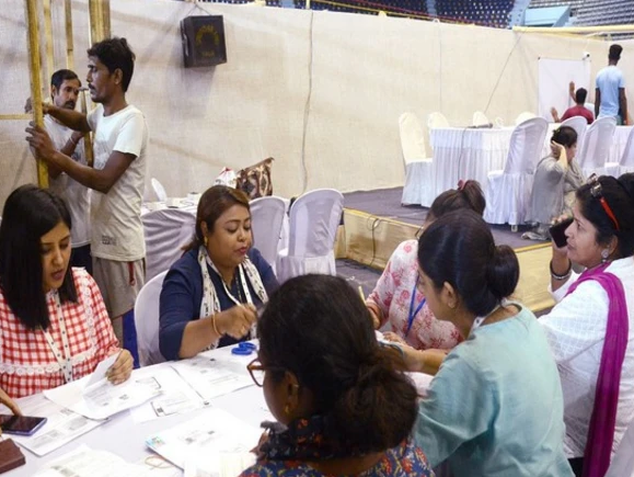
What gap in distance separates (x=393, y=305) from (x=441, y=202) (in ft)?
1.49

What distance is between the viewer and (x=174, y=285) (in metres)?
2.06

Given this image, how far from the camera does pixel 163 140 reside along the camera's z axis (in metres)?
6.24

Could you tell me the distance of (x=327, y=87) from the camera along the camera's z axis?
290 inches

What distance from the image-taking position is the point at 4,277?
1749 mm

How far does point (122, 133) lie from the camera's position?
2.74m

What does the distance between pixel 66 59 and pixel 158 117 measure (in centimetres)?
195

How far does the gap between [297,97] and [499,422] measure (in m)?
6.16

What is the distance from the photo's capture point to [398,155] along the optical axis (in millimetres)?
8140

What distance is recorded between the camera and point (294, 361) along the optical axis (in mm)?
968

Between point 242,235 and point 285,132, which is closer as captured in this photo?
point 242,235

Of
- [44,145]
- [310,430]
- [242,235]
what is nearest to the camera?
[310,430]

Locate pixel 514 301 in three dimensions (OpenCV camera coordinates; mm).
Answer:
(469, 149, 1533)

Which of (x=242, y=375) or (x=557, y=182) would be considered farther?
(x=557, y=182)

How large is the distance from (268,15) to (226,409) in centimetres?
588

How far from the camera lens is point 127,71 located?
2.81 metres

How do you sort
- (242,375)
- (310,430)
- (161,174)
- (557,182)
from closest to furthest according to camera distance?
(310,430)
(242,375)
(557,182)
(161,174)

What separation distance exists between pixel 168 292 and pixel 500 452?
1155 mm

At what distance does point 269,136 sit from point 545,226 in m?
3.09

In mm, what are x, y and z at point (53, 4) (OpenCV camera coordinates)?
(-1973, -1743, 4815)

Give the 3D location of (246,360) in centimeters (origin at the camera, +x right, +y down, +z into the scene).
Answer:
(-21, 37, 195)

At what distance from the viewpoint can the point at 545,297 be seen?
4.74 metres

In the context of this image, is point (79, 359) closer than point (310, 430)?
No
